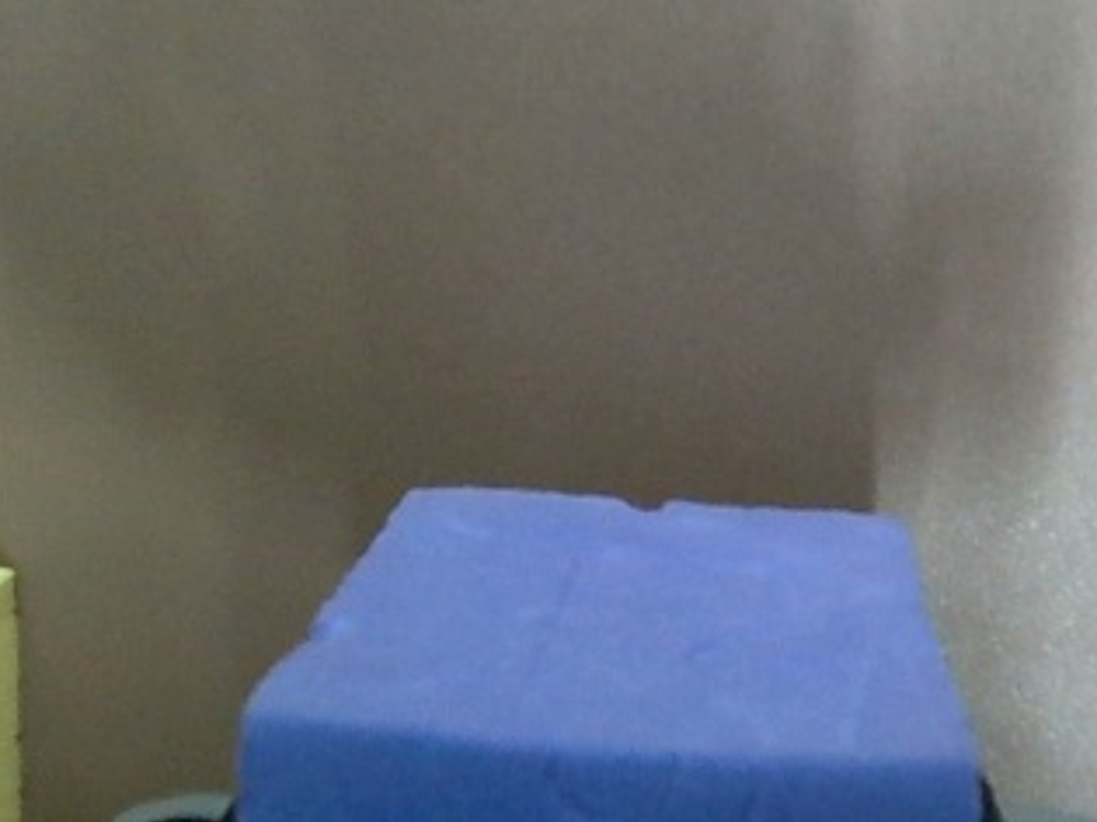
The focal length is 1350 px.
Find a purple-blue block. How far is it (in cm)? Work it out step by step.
Pixel: (611, 781)
Edge pixels: (242, 788), (976, 788)
Span in the image = 976 - 242 = 734 px
Physical span ≈ 6.0 cm
Depth = focal length * physical span / span in the image = 1350 * 6.0 / 734 = 11.0 cm
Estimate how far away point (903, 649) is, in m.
0.13
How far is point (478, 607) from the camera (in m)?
0.13
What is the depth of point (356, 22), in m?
0.18
